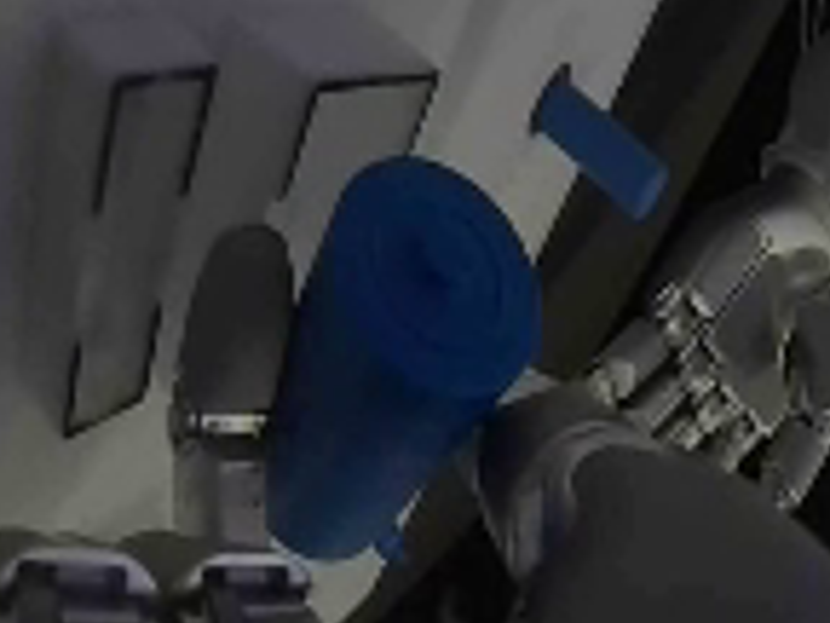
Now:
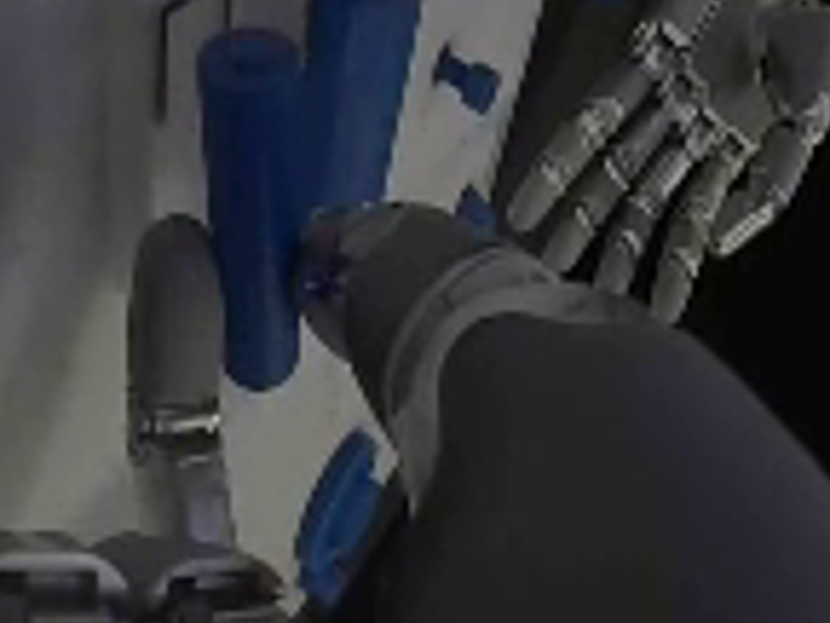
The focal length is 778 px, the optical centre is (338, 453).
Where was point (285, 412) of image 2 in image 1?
hidden
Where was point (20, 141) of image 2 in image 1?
out of view
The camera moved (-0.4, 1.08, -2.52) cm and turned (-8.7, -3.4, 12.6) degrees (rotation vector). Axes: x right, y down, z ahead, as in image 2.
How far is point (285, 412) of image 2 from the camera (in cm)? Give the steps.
Same point in image 1: hidden, so can't triangulate
Depth by eye ≈ 27.7 cm
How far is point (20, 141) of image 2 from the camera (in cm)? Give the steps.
Same point in image 1: out of view, so can't triangulate
Depth by eye ≈ 11.6 cm
